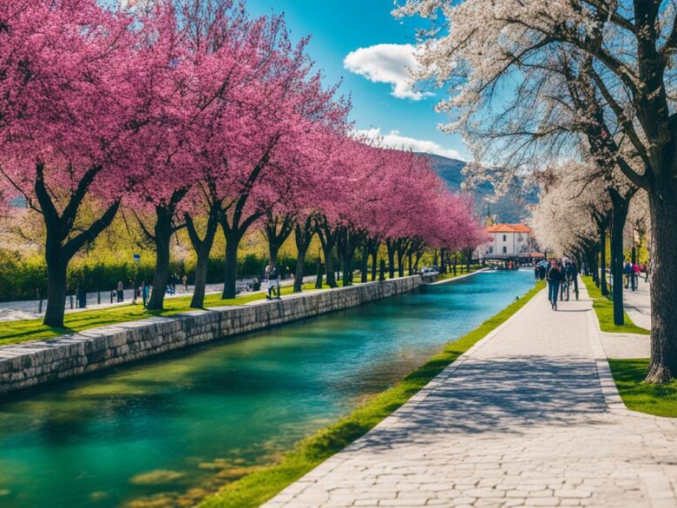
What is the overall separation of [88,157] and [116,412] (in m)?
8.46

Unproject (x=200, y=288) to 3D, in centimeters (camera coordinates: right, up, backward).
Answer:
(-535, -135, -2711)

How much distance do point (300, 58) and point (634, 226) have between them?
24.2m

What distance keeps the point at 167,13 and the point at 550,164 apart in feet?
57.0

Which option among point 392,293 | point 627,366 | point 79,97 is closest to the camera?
point 627,366

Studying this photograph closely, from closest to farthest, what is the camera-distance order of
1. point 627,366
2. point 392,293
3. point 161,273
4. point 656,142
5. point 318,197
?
point 656,142 < point 627,366 < point 161,273 < point 318,197 < point 392,293

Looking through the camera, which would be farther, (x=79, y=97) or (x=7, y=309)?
(x=7, y=309)

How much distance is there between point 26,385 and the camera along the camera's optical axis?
14560 millimetres

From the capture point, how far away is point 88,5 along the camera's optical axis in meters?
19.1

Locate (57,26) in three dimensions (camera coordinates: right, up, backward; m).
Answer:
(-6.72, 5.44, -16.60)

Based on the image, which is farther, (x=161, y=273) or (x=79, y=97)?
(x=161, y=273)

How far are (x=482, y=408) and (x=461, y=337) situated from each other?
1266cm

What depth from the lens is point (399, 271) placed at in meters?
71.1

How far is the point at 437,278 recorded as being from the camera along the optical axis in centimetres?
7572

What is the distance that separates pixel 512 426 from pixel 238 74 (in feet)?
61.8

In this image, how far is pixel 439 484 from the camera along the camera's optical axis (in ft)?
21.8

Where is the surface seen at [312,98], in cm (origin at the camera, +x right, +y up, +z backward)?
(-135, 786, -3545)

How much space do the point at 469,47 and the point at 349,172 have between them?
2766 cm

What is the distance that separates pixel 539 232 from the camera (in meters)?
76.7

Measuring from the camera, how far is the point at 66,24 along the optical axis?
17.6 m

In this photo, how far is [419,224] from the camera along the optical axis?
60.5m

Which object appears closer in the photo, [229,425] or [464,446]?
[464,446]

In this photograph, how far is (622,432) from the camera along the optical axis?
8.61m
